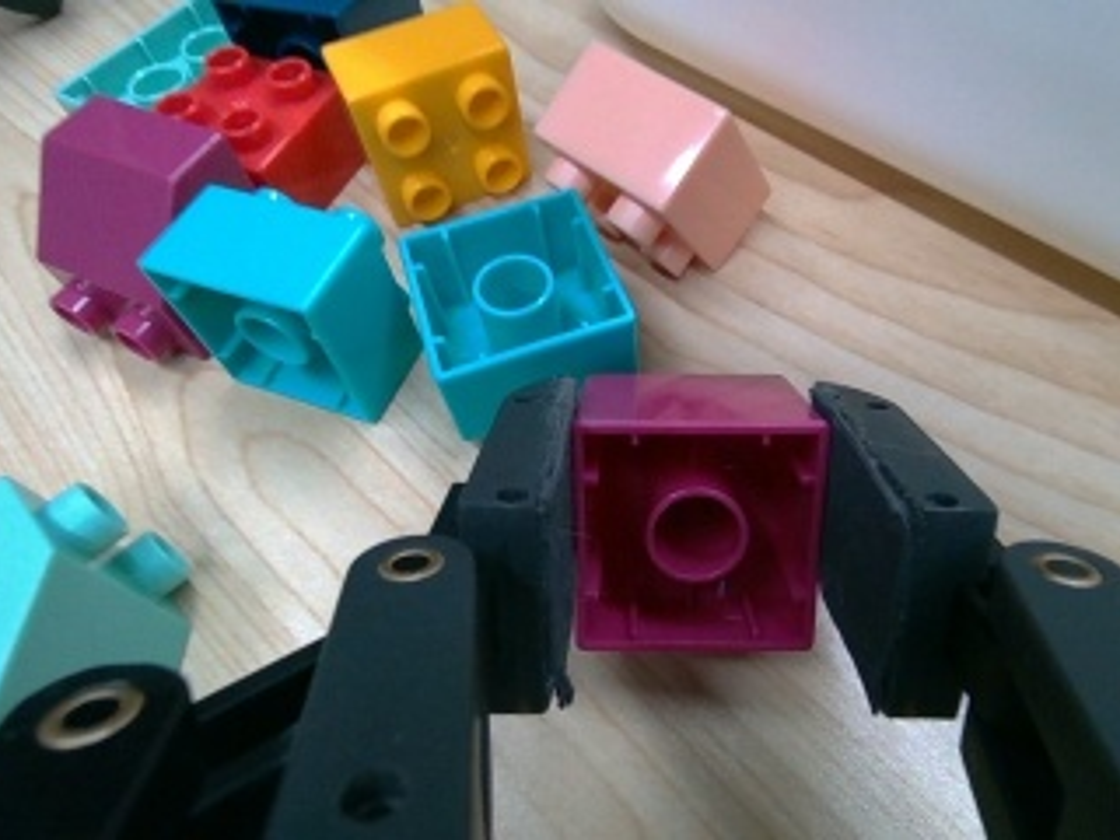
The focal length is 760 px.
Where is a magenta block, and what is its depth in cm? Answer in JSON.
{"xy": [131, 162], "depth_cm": 12.8}
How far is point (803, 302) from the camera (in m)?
0.145
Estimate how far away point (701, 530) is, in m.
0.096
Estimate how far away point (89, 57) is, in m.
0.202
